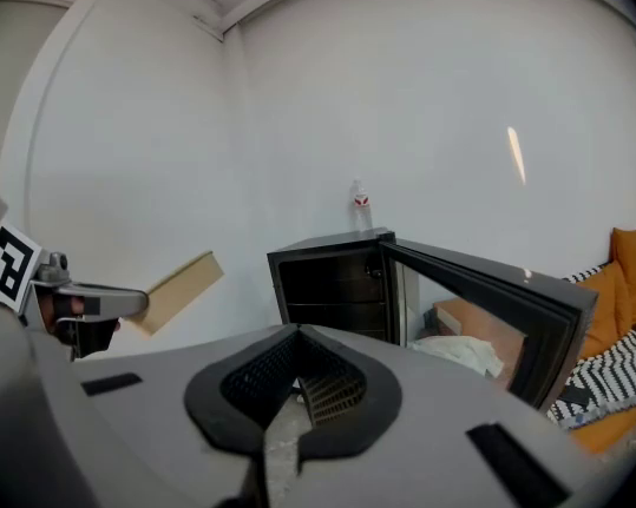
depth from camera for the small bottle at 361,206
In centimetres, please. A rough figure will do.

approx. 71 centimetres

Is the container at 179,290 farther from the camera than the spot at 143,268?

no

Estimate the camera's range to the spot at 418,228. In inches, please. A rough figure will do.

approx. 28 inches

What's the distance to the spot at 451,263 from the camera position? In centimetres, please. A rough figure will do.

approx. 18 centimetres

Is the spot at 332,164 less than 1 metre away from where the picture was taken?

yes

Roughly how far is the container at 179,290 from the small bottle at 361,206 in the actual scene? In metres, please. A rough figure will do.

approx. 0.68 metres

